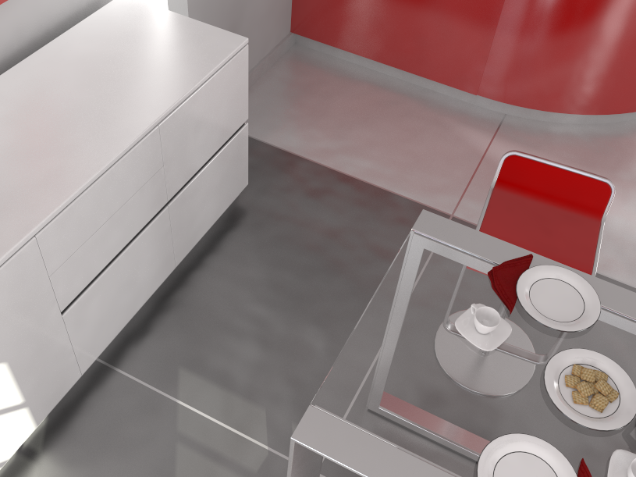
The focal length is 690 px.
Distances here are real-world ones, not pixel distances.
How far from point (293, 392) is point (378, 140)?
5.29 feet

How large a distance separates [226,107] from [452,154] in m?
1.43

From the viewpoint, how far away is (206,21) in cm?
331

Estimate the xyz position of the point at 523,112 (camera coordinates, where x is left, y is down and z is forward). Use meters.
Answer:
(-1.17, -0.72, 3.96)

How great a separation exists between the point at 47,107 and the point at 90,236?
484 millimetres

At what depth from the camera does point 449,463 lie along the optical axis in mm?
1460

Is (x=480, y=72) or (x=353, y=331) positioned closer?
(x=353, y=331)

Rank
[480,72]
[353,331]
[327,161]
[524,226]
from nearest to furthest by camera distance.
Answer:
[353,331], [524,226], [327,161], [480,72]

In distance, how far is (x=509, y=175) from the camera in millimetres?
2434

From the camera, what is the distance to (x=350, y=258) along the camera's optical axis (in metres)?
3.16

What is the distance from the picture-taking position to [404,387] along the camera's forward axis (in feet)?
5.17

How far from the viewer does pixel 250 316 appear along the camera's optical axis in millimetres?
2898

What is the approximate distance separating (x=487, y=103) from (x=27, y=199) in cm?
275

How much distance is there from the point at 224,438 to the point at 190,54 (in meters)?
1.44

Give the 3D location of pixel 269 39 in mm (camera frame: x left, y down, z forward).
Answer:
(281, -1153, 4016)

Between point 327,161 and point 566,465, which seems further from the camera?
point 327,161

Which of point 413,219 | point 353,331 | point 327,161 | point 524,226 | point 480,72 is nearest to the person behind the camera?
point 353,331

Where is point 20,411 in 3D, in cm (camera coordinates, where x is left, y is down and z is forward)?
(98, 57, 226)

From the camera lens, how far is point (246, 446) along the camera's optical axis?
2.51 meters

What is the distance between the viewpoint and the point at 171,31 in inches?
107

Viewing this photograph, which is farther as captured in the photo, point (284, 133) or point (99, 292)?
point (284, 133)

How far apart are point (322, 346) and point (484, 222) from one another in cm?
89

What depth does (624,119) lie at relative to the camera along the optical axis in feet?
13.2
